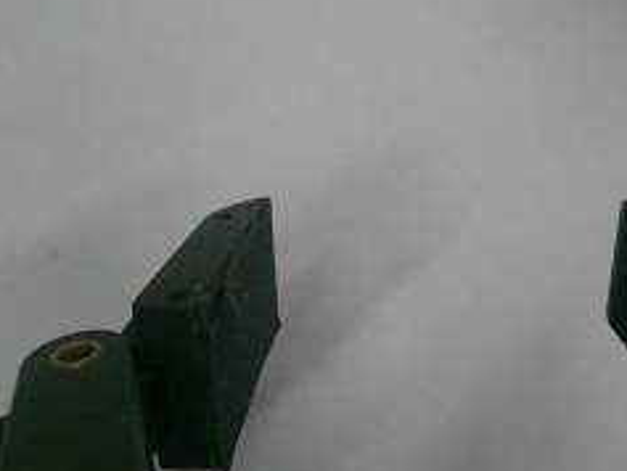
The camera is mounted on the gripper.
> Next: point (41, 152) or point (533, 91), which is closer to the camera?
Checking point (41, 152) against point (533, 91), the one with less depth is point (41, 152).
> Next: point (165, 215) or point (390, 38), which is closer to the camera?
Checking point (165, 215) against point (390, 38), the one with less depth is point (165, 215).
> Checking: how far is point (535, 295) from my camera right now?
Point (535, 295) sits 15.5 centimeters from the camera.
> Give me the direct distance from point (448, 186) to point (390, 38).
Measured in 3D, the distance from point (448, 186) to point (390, 38) is 4.9 centimeters.
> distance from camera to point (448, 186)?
The camera depth at point (448, 186) is 16.0 centimeters.
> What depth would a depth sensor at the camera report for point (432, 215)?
Along the camera's viewing axis, point (432, 215) is 15.6 centimeters out.
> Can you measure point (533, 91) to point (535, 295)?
The straight-line distance between point (533, 91) and point (535, 295) is 6.8 centimeters.
